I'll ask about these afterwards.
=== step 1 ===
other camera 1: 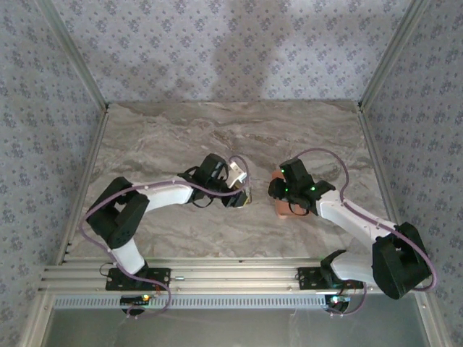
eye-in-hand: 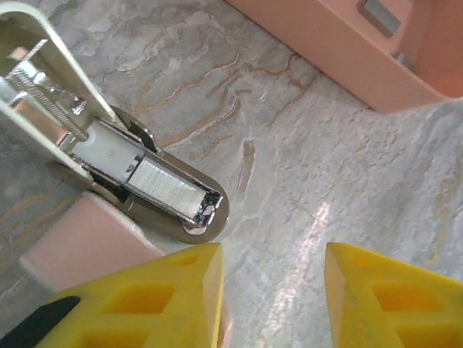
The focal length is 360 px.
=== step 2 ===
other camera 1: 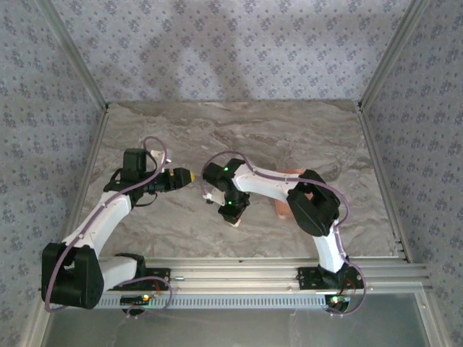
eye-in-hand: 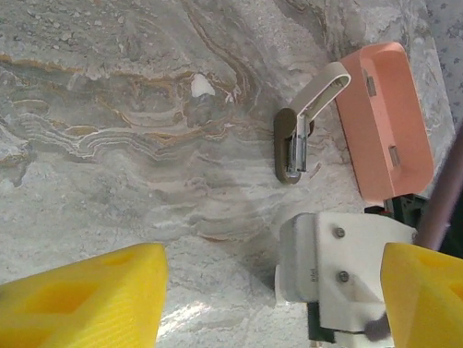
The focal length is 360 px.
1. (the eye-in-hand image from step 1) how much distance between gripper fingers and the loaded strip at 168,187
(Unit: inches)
~2.2 in
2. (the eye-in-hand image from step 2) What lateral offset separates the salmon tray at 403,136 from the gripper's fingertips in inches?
Right: 6.9 in
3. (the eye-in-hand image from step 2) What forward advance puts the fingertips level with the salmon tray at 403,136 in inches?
~14.3 in
